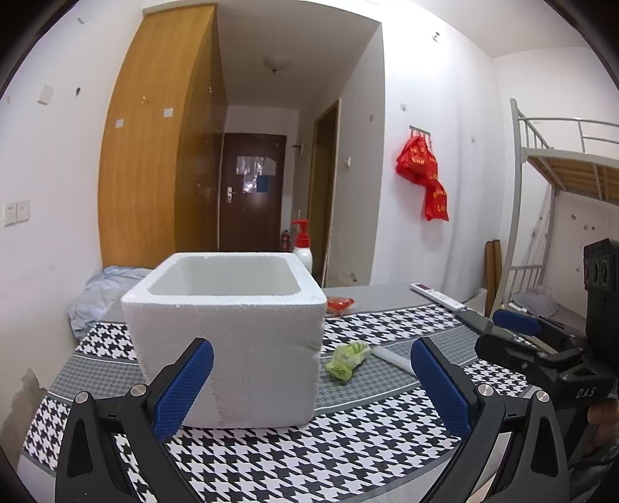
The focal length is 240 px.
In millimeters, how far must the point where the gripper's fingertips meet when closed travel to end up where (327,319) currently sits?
372

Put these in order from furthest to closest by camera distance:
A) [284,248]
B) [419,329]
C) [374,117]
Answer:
[284,248] > [374,117] > [419,329]

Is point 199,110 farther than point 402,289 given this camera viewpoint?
Yes

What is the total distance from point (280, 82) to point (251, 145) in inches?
50.04

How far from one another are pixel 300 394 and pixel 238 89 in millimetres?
3681

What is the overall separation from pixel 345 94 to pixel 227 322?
238.3 centimetres

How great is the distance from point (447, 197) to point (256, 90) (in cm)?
292.2

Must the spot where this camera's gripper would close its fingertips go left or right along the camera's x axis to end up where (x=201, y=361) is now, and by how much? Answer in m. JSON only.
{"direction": "left", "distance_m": 0.049}

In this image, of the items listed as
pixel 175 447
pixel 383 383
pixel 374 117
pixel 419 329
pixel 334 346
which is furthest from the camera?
pixel 374 117

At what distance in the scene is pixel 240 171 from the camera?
3.530 meters

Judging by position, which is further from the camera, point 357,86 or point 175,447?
point 357,86

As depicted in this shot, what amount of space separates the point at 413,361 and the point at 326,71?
2987 millimetres

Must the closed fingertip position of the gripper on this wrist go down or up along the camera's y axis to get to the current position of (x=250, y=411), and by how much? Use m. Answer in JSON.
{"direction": "down", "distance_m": 0.112}

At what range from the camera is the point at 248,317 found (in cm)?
17.7

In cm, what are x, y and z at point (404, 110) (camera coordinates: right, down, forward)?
(64.5, -110.7, 129.7)

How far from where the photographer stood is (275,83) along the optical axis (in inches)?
94.70

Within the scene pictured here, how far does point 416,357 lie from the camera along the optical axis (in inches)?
4.02

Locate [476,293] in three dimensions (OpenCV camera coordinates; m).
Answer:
(1.572, 0.229, 1.877)

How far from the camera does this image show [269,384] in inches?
7.96

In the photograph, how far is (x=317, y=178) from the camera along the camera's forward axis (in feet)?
9.129

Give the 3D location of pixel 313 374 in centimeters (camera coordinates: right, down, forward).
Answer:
(0.2, 10.0, 21.1)

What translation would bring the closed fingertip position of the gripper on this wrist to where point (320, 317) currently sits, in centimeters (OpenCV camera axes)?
(0.8, 0.5, 6.3)

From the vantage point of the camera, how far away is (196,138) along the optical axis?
153.3cm

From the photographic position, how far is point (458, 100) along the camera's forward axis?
4.505 ft

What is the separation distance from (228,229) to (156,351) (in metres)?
3.859

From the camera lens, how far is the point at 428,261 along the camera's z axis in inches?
67.35

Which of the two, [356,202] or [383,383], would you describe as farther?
[356,202]
